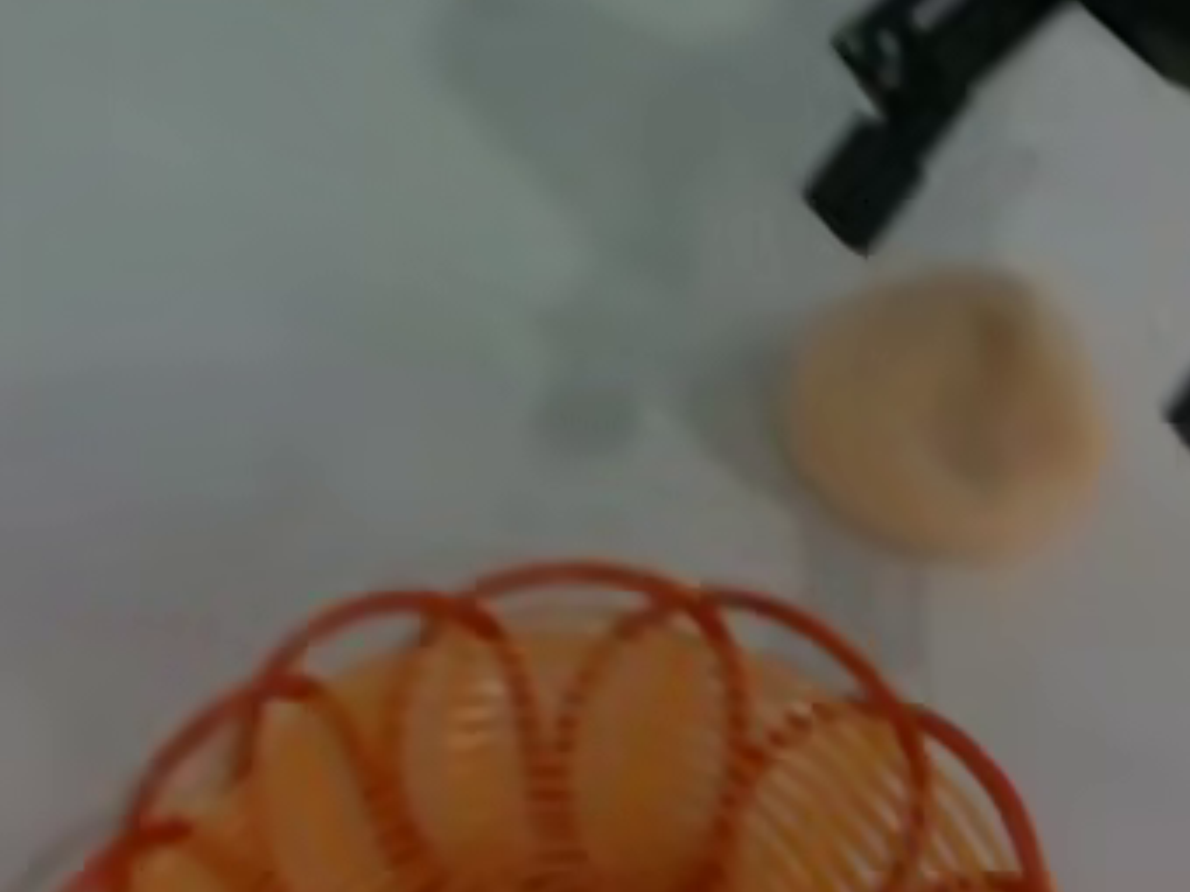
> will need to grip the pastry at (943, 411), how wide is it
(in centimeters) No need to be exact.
6 centimeters
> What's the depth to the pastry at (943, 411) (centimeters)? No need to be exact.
41 centimeters
